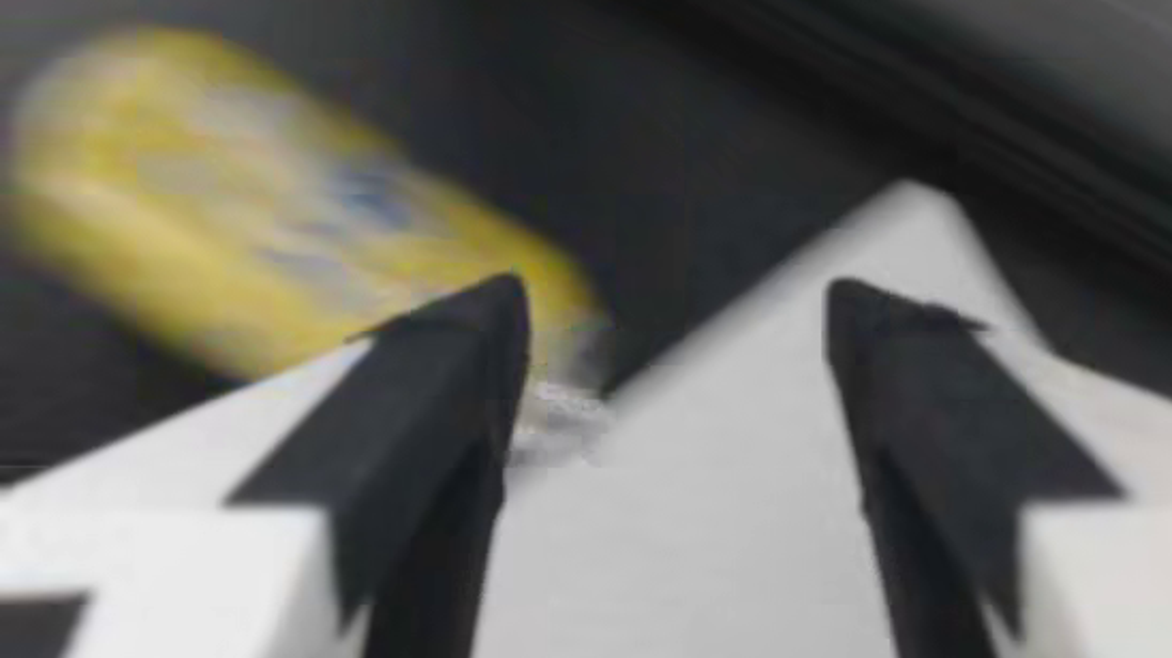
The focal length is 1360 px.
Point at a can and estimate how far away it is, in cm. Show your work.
Pixel: (259, 242)
Edges: (215, 368), (365, 124)
Size in the image = √((365 - 215)² + (368 - 124)²) = 286 px
Real size ≈ 6.8 cm
Distance from the camera = focal length × real size / size in the image = 1360 × 6.8 / 286 = 32.3 cm
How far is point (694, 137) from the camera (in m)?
0.40
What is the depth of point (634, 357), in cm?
35.8
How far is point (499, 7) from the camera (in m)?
0.41
